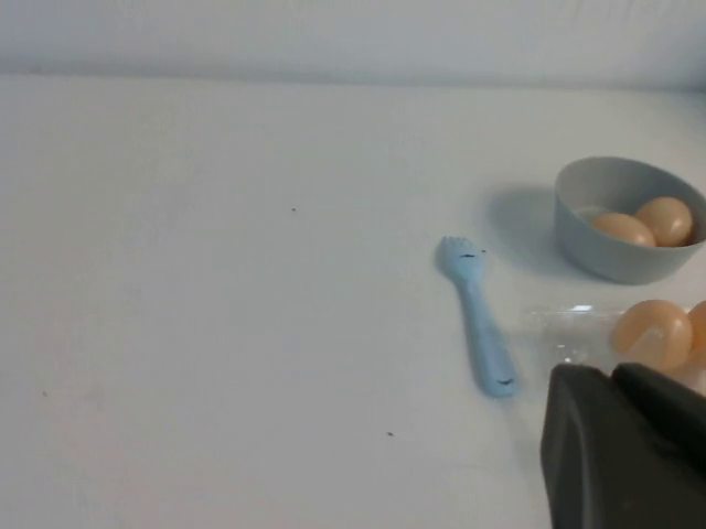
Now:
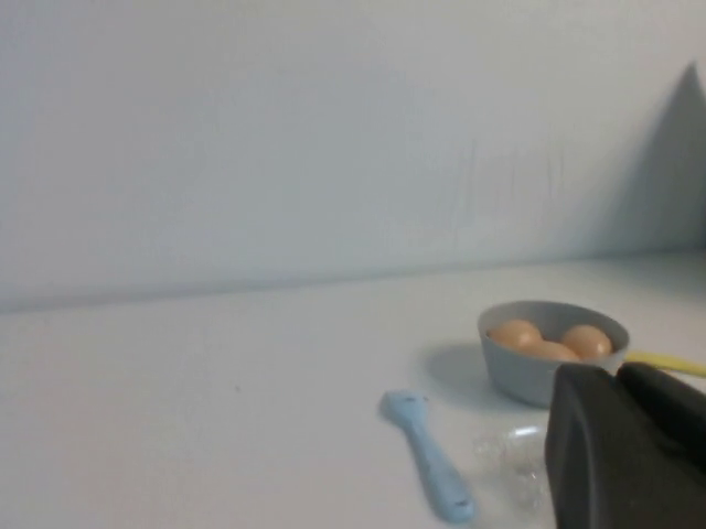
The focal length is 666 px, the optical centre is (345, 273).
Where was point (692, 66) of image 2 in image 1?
out of view
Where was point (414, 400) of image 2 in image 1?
[472, 256]
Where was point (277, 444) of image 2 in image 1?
[333, 288]
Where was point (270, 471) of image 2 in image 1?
[324, 318]
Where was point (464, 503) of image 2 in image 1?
[508, 381]
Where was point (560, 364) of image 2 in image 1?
[636, 243]
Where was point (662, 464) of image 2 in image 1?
on the gripper
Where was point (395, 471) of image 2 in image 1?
[444, 335]
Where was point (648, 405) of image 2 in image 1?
on the gripper
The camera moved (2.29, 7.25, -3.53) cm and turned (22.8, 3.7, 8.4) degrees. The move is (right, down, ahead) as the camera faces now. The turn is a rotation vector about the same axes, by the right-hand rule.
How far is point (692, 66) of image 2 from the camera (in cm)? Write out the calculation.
Match in image 1: out of view, so can't triangulate
Depth ≈ 81.6 cm
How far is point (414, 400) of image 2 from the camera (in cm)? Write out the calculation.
Match in image 1: (472, 256)
Lens distortion: small
Without the rotation = (472, 256) rotated by (-22.8, -3.7, -8.4) degrees = (451, 514)
Disparity in y = 514 - 400 = 114 px
Pixels from centre = 514 - 273 = 241 px
Depth = (focal length * move down - pixels from centre * move ahead) / disparity = (666 * 7.25 - 241 * (-3.53)) / 114 = (4828.5 - (-850.73)) / 114 = 5679.23 / 114 = 49.8 cm
